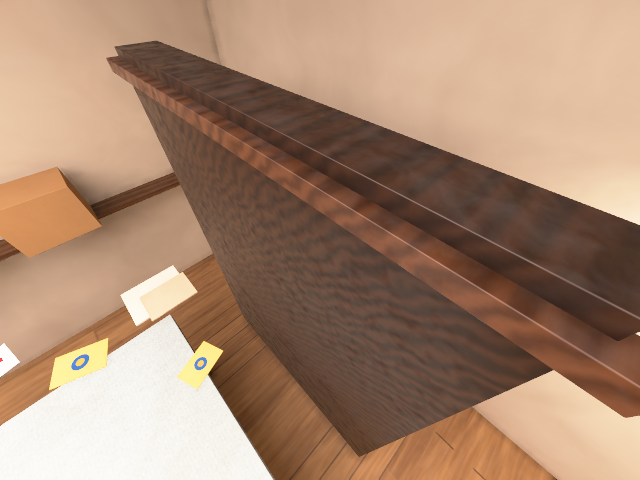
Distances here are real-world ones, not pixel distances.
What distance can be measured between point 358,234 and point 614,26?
0.79 metres

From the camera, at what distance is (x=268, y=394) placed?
1768 millimetres

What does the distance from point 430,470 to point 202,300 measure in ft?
6.65

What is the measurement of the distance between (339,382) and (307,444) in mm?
1002

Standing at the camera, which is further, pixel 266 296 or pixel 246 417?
pixel 246 417

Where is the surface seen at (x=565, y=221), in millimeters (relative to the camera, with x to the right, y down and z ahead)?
(247, -19, 257)

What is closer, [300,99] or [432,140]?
[300,99]

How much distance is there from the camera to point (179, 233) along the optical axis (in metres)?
2.23

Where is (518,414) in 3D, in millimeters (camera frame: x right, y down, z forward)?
(1113, 979, 1432)

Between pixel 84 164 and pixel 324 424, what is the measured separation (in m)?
2.19

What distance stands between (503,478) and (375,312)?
1877mm

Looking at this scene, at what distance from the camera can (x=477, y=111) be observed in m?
0.83

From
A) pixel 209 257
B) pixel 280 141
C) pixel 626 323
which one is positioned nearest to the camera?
pixel 626 323

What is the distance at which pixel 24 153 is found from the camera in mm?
1334

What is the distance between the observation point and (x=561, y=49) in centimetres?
63.3

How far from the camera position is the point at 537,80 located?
0.69 metres

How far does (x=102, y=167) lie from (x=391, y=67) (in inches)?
69.35

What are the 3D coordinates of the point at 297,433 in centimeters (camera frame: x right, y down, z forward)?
(-14.3, 122.9, 162.2)

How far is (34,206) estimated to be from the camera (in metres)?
1.24

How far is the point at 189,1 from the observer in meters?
1.47

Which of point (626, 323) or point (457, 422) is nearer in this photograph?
point (626, 323)

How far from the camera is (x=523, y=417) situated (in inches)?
55.71

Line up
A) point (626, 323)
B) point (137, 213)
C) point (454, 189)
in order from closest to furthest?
point (626, 323)
point (454, 189)
point (137, 213)
